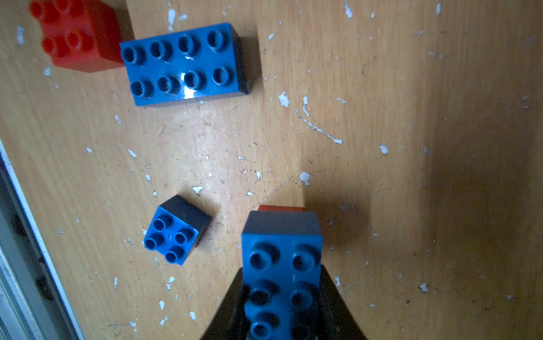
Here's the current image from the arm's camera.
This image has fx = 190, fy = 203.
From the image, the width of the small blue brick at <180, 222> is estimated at 3.2 centimeters.
